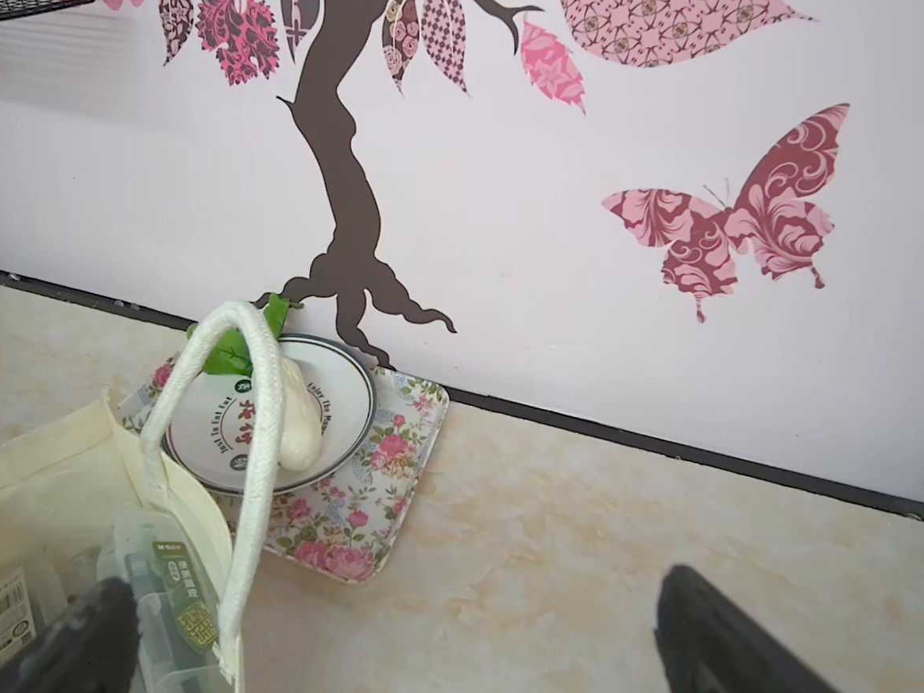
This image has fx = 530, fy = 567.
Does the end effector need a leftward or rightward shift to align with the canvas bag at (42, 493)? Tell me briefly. Hmm, left.
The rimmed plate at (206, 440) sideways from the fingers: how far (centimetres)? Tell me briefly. 18.0 centimetres left, more or less.
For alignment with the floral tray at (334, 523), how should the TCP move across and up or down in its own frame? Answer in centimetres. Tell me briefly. Move the gripper 5.5 centimetres left and 25.9 centimetres down.
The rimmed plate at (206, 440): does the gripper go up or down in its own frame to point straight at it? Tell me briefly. It's down.
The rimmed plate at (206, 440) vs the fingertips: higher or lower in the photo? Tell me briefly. The rimmed plate at (206, 440) is higher in the photo.
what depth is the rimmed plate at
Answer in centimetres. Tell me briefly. 49.5 centimetres, roughly.
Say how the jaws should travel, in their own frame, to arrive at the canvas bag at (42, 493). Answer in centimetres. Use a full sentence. Move the gripper 22.9 centimetres left, 16.7 centimetres down and 19.0 centimetres forward.
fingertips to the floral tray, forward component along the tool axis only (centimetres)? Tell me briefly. 25.4 centimetres.
